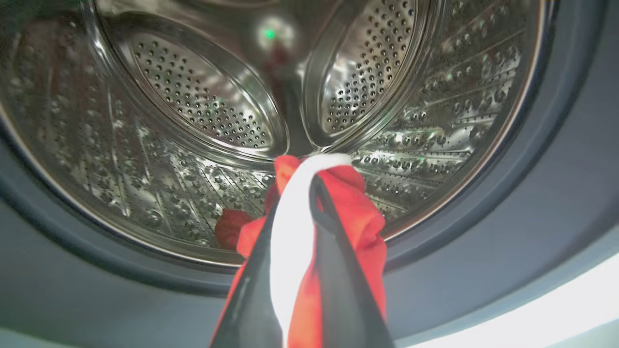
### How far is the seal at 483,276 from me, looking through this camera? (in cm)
16.6 centimetres

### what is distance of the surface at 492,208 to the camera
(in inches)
6.9 inches

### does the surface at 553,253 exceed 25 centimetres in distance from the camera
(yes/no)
no

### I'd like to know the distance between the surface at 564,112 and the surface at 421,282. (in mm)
156 millimetres

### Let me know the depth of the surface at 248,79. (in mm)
413 millimetres

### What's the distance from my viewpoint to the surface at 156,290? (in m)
0.181 metres

